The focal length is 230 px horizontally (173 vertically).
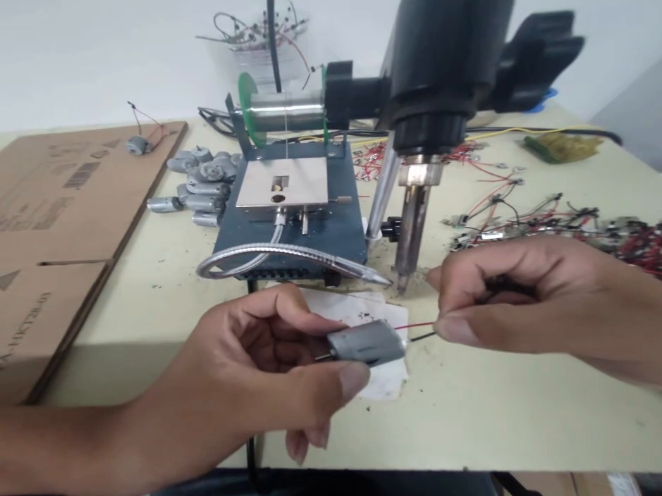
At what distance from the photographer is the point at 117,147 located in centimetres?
33.7

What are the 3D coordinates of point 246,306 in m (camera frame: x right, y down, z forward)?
(-0.047, 0.043, 0.125)

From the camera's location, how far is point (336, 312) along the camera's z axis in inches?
7.66

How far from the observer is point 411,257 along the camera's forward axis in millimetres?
90

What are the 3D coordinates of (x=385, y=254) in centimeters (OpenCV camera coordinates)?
(5.4, 0.9, 23.8)

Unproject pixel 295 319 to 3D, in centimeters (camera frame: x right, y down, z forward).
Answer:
(-1.9, 5.0, 12.1)

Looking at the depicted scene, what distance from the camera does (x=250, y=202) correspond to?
155 mm

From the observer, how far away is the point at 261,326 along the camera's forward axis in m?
0.130

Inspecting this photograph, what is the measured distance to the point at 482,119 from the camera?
34.7 cm

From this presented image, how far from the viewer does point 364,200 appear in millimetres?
278

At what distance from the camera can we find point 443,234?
9.88 inches

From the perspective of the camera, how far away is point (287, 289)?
13.1 cm
